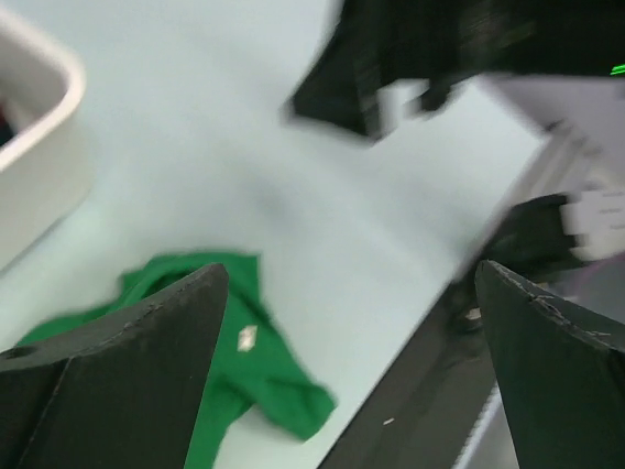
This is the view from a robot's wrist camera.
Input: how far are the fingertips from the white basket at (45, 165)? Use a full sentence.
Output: The straight-line distance between the gripper tips and the white basket is 31.9cm.
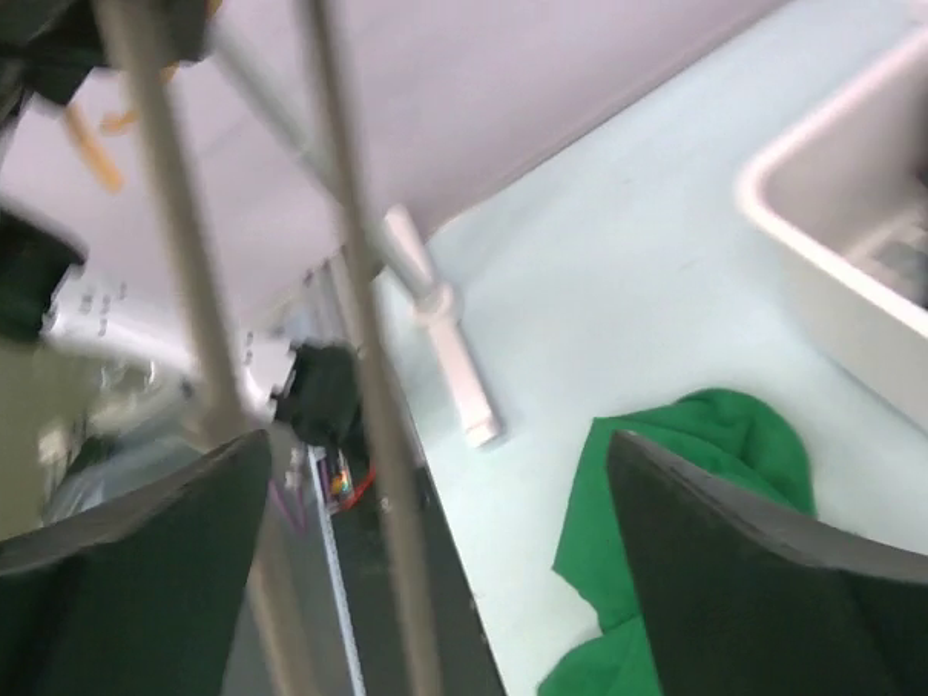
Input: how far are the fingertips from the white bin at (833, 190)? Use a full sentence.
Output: The straight-line distance between the gripper tips and the white bin is 41.9cm.
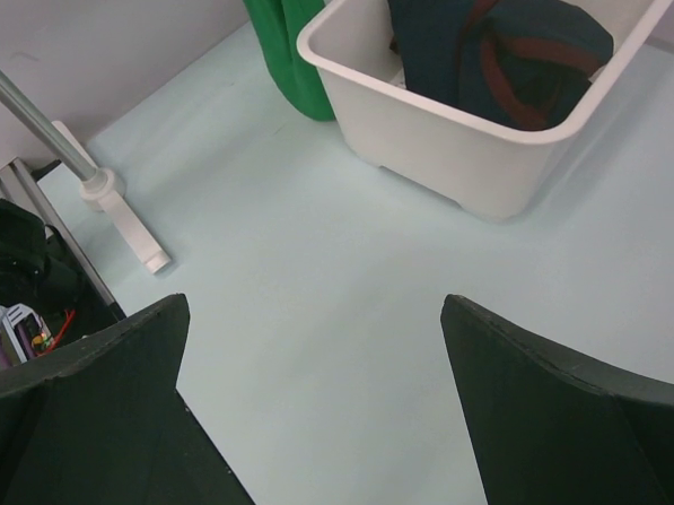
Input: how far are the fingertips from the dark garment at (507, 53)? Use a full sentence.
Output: The straight-line distance between the gripper tips and the dark garment is 41.9cm.
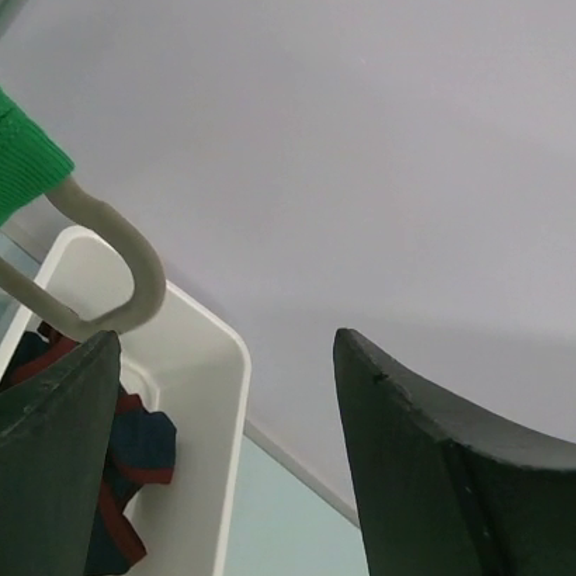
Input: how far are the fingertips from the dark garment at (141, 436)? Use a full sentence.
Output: The straight-line distance between the gripper tips and the dark garment is 43.8cm.
